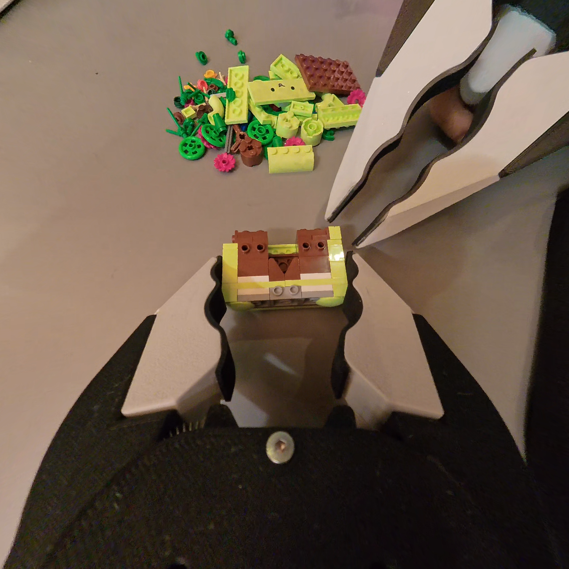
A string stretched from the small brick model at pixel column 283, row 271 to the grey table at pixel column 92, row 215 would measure 14 centimeters.
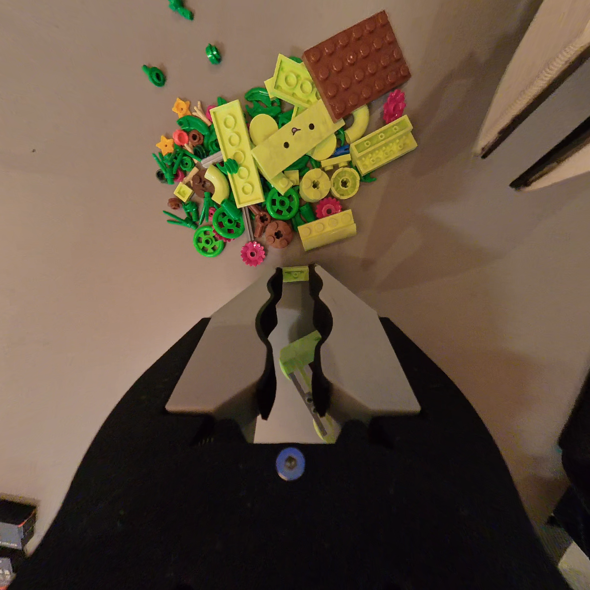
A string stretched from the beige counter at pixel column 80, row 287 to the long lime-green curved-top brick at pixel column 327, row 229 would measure 17 centimeters.
